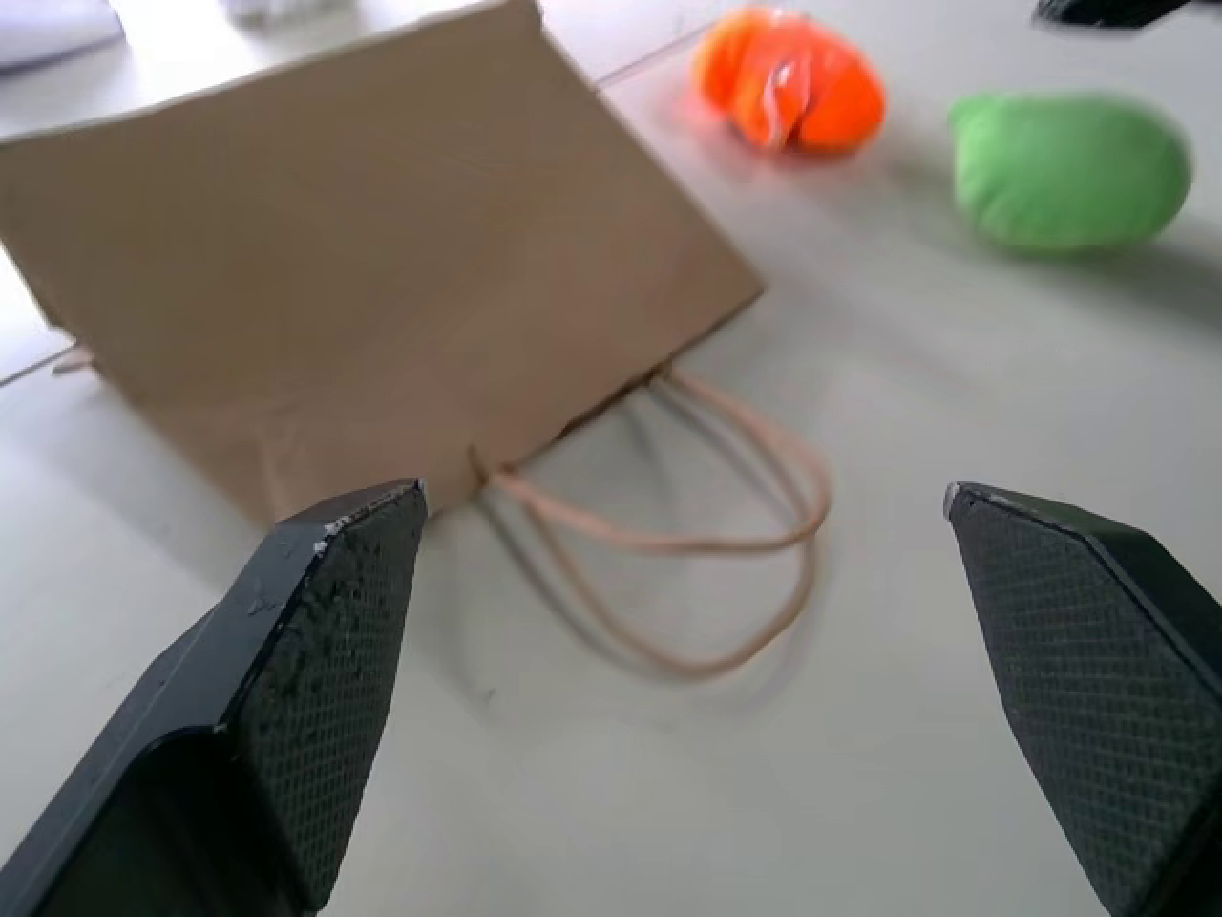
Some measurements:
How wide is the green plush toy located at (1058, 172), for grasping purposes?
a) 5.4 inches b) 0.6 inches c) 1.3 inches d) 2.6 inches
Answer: d
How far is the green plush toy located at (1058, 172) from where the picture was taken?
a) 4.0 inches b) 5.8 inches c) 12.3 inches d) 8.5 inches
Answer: c
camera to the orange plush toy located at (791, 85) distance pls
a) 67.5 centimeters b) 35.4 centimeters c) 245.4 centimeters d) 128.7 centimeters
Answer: b
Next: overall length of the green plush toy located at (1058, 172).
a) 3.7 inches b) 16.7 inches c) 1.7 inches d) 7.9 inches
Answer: a
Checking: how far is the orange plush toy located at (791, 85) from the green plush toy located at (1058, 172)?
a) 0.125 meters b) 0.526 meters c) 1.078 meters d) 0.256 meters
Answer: a
